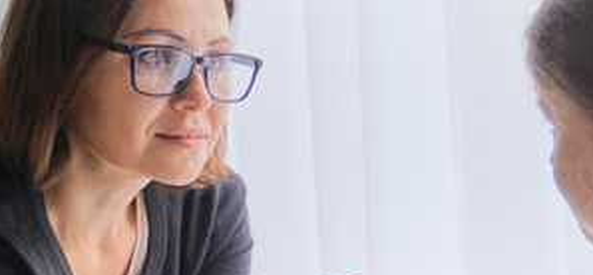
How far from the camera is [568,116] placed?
0.87 metres

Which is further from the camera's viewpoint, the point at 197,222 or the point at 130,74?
the point at 197,222

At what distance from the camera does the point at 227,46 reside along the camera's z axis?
130cm

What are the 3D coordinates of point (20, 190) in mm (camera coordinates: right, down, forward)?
(-312, 61, 1262)

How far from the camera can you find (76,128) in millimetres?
1293

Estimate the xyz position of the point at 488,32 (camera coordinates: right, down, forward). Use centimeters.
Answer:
(27, -15, 153)

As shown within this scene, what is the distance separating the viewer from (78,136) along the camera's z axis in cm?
130

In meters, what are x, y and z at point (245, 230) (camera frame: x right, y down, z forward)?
(-0.07, 0.13, 1.54)

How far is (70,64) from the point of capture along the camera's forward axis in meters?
1.24

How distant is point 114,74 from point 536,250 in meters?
0.64

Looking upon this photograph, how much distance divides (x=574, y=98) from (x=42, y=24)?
2.11ft

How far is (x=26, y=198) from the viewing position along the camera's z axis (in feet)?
4.14

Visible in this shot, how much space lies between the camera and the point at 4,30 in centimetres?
131

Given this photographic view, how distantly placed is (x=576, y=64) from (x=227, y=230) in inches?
29.9

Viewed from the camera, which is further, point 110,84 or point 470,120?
point 470,120

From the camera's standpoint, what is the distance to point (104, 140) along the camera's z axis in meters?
1.27

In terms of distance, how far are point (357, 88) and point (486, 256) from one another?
367 millimetres

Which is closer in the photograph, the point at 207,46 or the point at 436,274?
the point at 207,46

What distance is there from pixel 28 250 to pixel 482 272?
651mm

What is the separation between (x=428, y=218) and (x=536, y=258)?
0.67ft

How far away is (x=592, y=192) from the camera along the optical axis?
89cm
